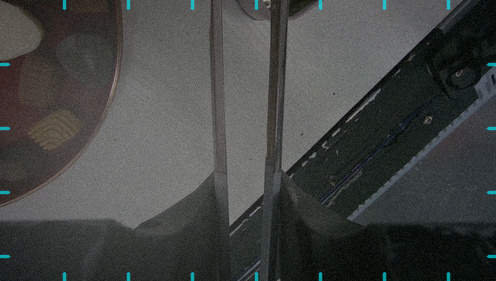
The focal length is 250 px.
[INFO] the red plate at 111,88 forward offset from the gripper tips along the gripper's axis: 5.5 cm.
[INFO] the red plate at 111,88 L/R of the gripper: Left.
